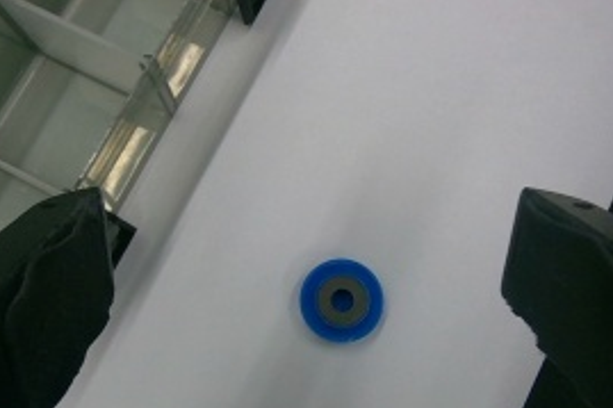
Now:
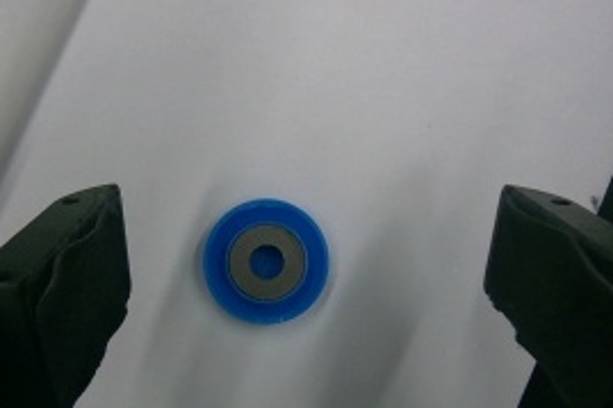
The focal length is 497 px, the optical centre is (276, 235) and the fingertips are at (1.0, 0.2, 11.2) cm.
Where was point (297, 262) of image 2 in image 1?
[362, 299]
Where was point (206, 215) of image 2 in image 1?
[300, 269]
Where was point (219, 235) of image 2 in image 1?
[310, 283]
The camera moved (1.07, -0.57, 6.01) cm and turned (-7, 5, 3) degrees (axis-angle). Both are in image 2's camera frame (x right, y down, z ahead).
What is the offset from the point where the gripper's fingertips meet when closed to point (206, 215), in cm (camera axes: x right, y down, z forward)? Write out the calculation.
Same point in image 1: (300, 269)
Lens distortion: small
With the camera's turn undone = (300, 269) rotated by (7, -5, -3) degrees = (257, 208)
Disparity in x = 257 - 206 = 51 px
Pixels from centre = 257 - 276 = -19 px
Depth = (focal length * move right - pixels from centre * move ahead) / disparity = (497 * 1.07 - (-19) * 6.01) / 51 = (531.79 - (-114.19)) / 51 = 645.98 / 51 = 12.7 cm
Right of the camera = (x - centre x) * depth / focal length = (206 - 276) * 12.7 / 497 = -1.8 cm
Down from the camera = (y - centre y) * depth / focal length = (215 - 235) * 12.7 / 497 = -0.5 cm
From the fingertips = (right, down, depth) - fingertips = (-1.8, -0.5, 12.7) - (1.0, 0.2, 11.2) = (-2.8, -0.7, 1.5) cm
If I closed now, would that point be between the fingertips? no
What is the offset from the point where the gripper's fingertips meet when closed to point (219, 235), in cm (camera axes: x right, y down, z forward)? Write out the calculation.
Same point in image 1: (310, 283)
Lens distortion: small
With the camera's turn undone = (310, 283) rotated by (7, -5, -3) degrees = (267, 221)
Disparity in x = 267 - 219 = 48 px
Pixels from centre = 267 - 276 = -9 px
Depth = (focal length * move right - pixels from centre * move ahead) / disparity = (497 * 1.07 - (-9) * 6.01) / 48 = (531.79 - (-54.09)) / 48 = 585.88 / 48 = 12.2 cm
Right of the camera = (x - centre x) * depth / focal length = (219 - 276) * 12.2 / 497 = -1.4 cm
Down from the camera = (y - centre y) * depth / focal length = (235 - 235) * 12.2 / 497 = 0.0 cm
From the fingertips = (right, down, depth) - fingertips = (-1.4, 0.0, 12.2) - (1.0, 0.2, 11.2) = (-2.4, -0.2, 1.0) cm
If I closed now, would that point be between the fingertips? maybe
